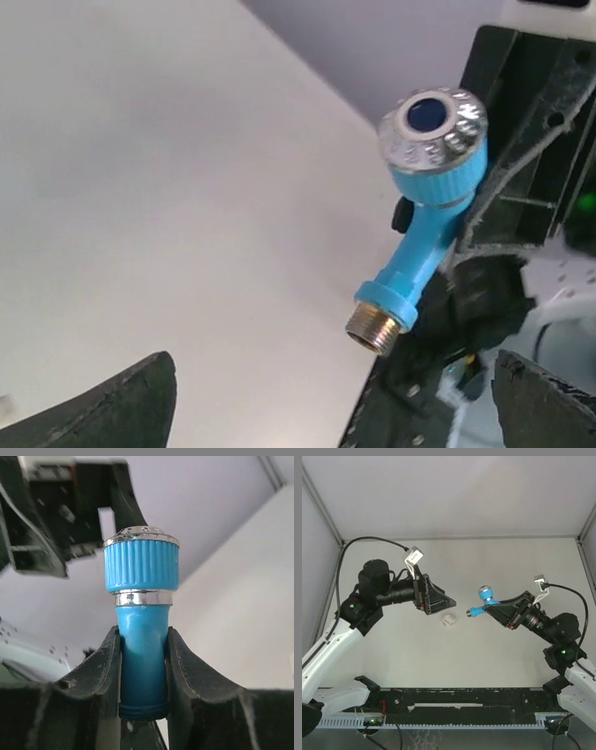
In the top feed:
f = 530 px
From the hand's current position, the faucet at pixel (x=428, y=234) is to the right.
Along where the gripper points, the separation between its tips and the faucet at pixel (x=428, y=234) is 7.8 centimetres.
